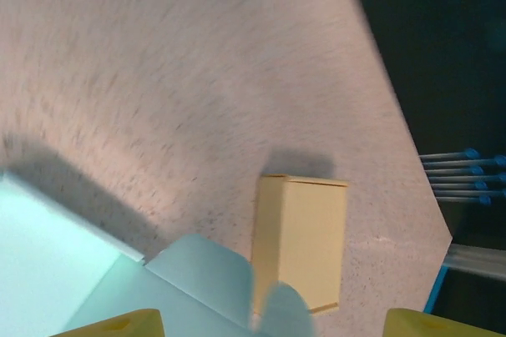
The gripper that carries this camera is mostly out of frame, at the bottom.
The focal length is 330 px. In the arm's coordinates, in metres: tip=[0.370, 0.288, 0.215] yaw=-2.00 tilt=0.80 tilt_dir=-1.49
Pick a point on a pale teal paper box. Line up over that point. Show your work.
Pale teal paper box: pixel (192, 284)
Going straight down, the gripper lands at: (90, 230)
Gap right in the image ≈ 0.038 m
Gap up in the image ≈ -0.029 m
Image right, in the arm's axes = (cos(yaw), sin(yaw)) = (cos(-2.00), sin(-2.00)) = (-0.416, -0.909)
Image up, in the arm's axes = (-sin(yaw), cos(yaw)) = (0.909, -0.416)
Move = gap right · image right + gap up · image up = 0.038 · (-0.416, -0.909) + (-0.029) · (0.909, -0.416) = (-0.042, -0.022) m
New position = tip + move = (0.370, 0.288) + (-0.042, -0.022) = (0.328, 0.266) m
Length of the move = √((-0.042)² + (-0.022)²) = 0.047 m
Already lined up (within 0.02 m)? 0.047 ≥ 0.02, so no
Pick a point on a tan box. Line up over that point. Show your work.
Tan box: pixel (313, 242)
Going straight down, the gripper lands at: (90, 230)
Gap right in the image ≈ 0.208 m
Gap up in the image ≈ -0.036 m
Image right, in the arm's axes = (cos(yaw), sin(yaw)) = (cos(-2.00), sin(-2.00)) = (-0.416, -0.909)
Image up, in the arm's axes = (-sin(yaw), cos(yaw)) = (0.909, -0.416)
Move = gap right · image right + gap up · image up = 0.208 · (-0.416, -0.909) + (-0.036) · (0.909, -0.416) = (-0.119, -0.174) m
New position = tip + move = (0.370, 0.288) + (-0.119, -0.174) = (0.251, 0.114) m
Length of the move = √((-0.119)² + (-0.174)²) = 0.211 m
Already lined up (within 0.02 m)? 0.211 ≥ 0.02, so no
